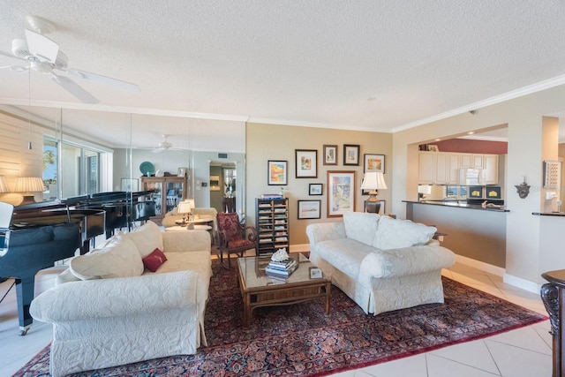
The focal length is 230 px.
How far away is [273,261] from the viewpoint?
101 inches

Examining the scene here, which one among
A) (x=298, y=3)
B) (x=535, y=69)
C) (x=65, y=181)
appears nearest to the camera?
(x=298, y=3)

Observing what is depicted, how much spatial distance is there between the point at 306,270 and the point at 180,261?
1.42 metres

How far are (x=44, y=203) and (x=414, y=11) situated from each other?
4.76m

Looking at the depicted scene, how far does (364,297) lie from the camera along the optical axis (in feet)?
7.87

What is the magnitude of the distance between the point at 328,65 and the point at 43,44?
2276mm

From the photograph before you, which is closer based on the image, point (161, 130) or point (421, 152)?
point (161, 130)

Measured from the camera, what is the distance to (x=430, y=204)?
4.35 m

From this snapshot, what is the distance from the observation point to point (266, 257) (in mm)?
3057

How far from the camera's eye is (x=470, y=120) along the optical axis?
3.68 m

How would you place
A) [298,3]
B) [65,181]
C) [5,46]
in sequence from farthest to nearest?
[65,181], [5,46], [298,3]

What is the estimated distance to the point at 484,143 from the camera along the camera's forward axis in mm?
6074

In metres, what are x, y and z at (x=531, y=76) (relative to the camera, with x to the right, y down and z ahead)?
(2.82, -1.27, 2.66)

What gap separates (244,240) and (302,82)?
2.57 metres

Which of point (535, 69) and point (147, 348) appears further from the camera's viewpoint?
point (535, 69)

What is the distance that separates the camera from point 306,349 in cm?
189

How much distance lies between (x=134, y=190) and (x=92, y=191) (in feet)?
2.05

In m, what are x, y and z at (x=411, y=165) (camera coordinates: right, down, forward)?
(2.72, -0.48, 4.92)

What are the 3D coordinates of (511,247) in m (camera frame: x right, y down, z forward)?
(3.08, 0.80, 3.15)

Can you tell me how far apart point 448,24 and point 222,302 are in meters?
3.31

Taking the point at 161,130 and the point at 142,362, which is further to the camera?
the point at 161,130

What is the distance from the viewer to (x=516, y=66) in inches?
96.0

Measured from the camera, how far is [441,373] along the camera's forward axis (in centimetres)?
165
